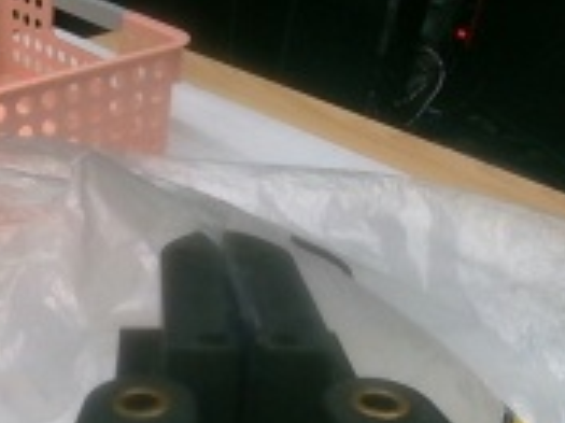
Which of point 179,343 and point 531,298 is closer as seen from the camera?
point 179,343

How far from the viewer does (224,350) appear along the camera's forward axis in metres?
0.080

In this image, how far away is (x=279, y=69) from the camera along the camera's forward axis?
4.771ft

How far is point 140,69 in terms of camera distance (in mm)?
393

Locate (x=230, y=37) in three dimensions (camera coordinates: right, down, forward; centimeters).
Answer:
(-11.6, -36.8, 152.7)

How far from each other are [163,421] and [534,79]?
1848mm

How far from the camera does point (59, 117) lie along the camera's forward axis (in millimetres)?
364

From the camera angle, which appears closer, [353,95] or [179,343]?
[179,343]

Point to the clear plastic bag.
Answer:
(14, 217)

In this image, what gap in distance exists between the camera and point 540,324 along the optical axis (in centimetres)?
33.5

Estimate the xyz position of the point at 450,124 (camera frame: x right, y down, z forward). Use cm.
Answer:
(41.6, -21.7, 191.7)

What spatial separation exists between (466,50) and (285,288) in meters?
1.905

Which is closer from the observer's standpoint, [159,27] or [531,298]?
[531,298]

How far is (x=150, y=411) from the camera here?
69 mm

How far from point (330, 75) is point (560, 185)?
635 mm

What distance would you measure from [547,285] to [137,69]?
0.237 m

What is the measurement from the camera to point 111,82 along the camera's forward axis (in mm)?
381

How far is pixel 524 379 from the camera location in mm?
305
